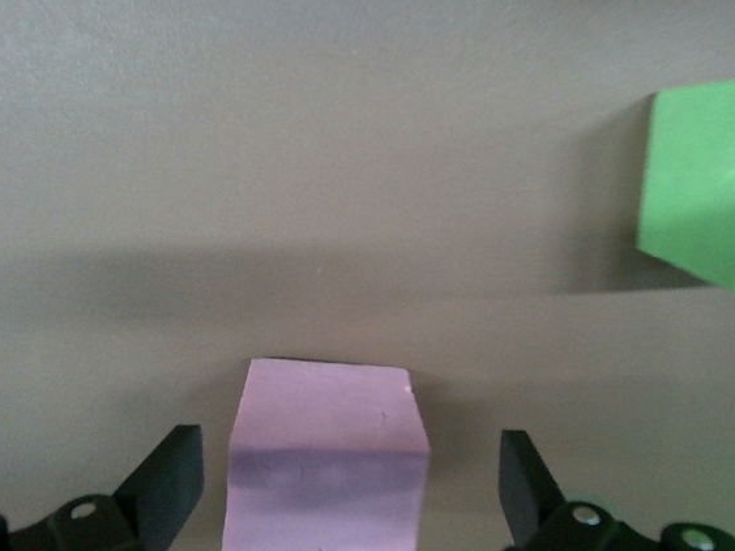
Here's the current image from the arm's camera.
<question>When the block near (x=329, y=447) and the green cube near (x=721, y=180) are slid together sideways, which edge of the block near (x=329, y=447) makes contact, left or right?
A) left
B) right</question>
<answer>B)</answer>
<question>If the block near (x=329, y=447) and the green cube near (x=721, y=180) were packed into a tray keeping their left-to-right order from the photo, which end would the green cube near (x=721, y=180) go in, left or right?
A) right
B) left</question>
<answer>A)</answer>
